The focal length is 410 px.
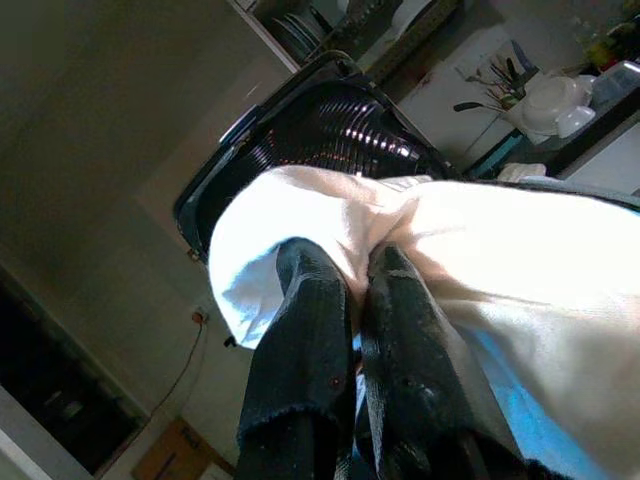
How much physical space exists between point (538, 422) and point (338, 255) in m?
0.053

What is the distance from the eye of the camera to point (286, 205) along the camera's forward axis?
0.311 ft

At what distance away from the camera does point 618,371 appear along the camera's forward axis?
0.081m

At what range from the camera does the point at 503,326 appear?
9.0 cm

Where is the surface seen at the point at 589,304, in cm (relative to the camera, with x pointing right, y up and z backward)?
(5.9, -1.5, -8.8)

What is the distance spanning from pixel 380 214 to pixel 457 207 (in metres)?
0.022

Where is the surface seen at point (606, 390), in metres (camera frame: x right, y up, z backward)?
(0.057, -0.031, -0.080)

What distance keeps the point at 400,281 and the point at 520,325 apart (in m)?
0.035

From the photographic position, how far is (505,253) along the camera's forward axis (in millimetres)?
98

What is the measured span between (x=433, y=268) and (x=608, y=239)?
1.65 inches

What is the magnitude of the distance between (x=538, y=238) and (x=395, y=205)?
0.035 m

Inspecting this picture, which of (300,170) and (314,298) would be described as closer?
(314,298)

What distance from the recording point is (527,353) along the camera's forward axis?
0.283 feet

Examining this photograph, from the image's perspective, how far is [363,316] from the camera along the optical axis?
0.255ft

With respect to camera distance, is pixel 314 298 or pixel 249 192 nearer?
pixel 314 298

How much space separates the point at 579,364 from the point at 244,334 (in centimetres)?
8.6

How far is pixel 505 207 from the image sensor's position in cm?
10.3

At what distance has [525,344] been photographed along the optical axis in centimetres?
8.7

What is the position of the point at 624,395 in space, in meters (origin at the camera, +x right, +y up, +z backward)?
(0.060, -0.032, -0.079)

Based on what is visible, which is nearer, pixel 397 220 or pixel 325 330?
pixel 325 330

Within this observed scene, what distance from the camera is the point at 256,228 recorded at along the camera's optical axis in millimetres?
98
